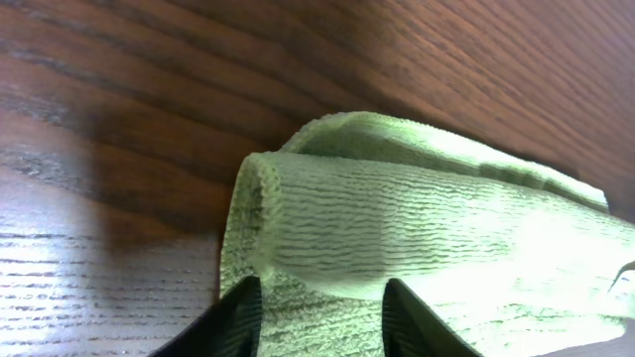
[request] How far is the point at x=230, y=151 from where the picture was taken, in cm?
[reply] approx. 10.8 centimetres
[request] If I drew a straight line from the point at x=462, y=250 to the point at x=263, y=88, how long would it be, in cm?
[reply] approx. 9.8 centimetres
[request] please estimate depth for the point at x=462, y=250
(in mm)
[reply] approx. 128 millimetres
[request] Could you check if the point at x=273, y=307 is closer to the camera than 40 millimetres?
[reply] no
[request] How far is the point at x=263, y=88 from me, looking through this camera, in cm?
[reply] approx. 10.9 centimetres
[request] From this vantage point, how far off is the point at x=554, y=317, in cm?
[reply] approx. 20.1 centimetres
